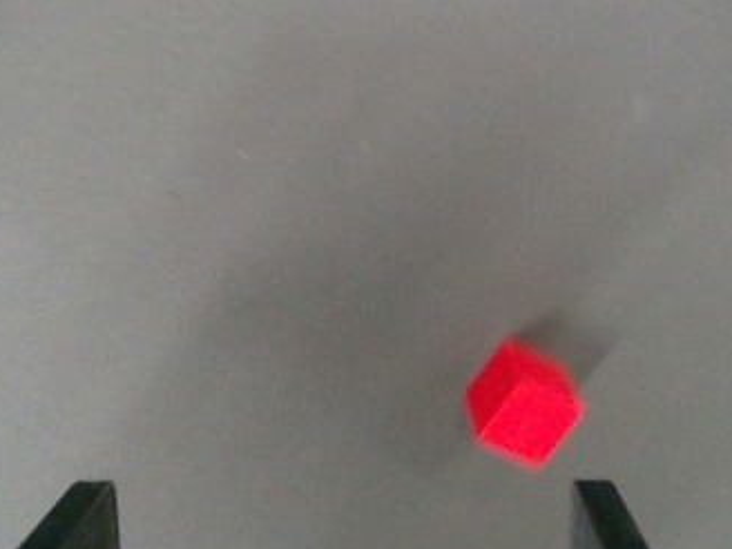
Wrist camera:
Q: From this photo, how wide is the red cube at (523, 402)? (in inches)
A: A gripper closing on the red cube at (523, 402) needs an opening of about 1.8 inches.
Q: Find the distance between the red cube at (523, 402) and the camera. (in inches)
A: The red cube at (523, 402) sits 14.4 inches from the camera.
